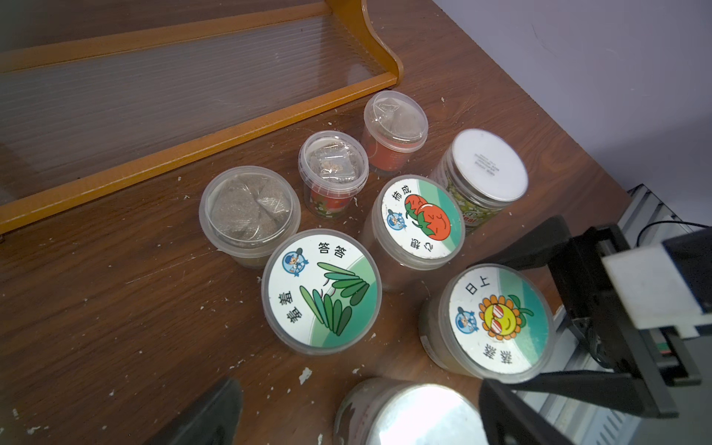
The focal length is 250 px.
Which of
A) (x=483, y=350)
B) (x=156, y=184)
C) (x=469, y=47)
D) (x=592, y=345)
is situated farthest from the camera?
(x=469, y=47)

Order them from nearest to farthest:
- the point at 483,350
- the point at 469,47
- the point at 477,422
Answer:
the point at 477,422
the point at 483,350
the point at 469,47

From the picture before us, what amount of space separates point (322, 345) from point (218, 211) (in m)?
0.130

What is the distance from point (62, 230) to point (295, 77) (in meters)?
0.306

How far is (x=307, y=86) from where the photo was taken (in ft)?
1.175

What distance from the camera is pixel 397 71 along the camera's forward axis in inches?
15.15

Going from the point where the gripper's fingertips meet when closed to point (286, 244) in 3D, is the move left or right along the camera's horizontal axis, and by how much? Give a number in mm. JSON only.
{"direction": "left", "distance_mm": 50}

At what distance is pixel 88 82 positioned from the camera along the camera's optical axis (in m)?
0.282

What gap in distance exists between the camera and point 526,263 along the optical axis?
21.5cm

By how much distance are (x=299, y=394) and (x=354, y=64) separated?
43.4 centimetres

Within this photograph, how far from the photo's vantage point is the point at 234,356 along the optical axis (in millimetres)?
218

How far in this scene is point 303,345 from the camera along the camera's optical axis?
0.157m

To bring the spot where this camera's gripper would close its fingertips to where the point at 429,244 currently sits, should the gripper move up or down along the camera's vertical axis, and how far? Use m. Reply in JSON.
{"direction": "up", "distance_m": 0.046}

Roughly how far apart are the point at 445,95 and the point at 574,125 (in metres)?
0.292

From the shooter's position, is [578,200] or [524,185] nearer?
[524,185]

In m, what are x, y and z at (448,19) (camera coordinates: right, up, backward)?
(0.211, 0.467, -0.568)

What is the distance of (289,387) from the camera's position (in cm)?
21.8

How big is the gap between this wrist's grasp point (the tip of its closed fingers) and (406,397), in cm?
6.4

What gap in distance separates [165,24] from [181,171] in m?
0.238

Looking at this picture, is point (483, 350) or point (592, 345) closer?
point (483, 350)

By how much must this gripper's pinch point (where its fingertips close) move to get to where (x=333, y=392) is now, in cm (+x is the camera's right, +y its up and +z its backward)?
(-2.1, -7.9, -13.0)

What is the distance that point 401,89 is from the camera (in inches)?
16.53

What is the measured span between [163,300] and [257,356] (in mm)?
96

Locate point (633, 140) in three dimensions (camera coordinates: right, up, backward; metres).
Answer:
(0.505, 0.169, -0.454)

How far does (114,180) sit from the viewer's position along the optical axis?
232mm

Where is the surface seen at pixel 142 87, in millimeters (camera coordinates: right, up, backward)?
(-252, 168, -295)

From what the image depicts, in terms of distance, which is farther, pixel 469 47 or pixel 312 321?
pixel 469 47
